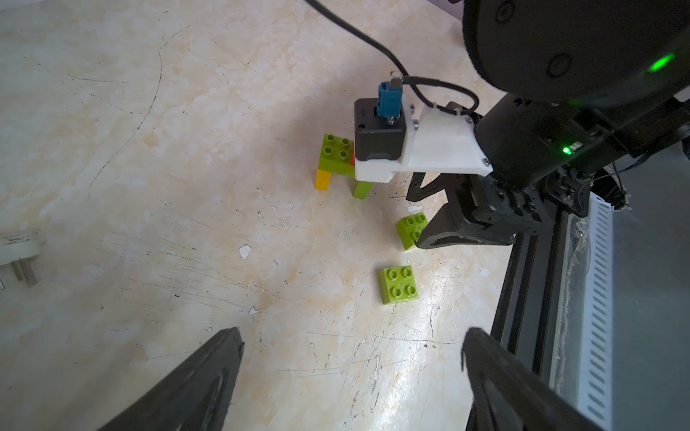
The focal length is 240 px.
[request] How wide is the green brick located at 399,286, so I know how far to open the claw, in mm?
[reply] About 35 mm
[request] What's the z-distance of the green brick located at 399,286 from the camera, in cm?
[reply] About 24.2 cm
